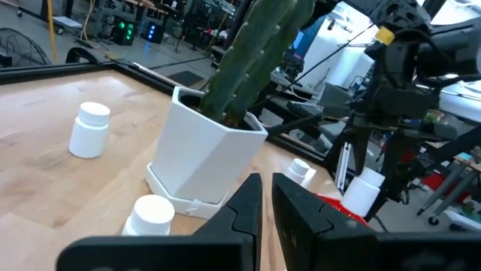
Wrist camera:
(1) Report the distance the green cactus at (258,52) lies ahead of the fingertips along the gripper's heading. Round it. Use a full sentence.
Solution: To be level with the green cactus at (258,52), the gripper must still advance 20 cm.
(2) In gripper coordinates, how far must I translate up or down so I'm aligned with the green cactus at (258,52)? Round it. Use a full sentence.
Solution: In gripper coordinates, the vertical correction needed to align with the green cactus at (258,52) is 5 cm up.
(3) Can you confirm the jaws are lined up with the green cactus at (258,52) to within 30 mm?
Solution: No.
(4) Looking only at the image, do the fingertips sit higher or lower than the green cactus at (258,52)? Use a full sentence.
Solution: In the image, the fingertips appear lower than the green cactus at (258,52).
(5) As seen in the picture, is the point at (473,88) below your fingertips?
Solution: No.
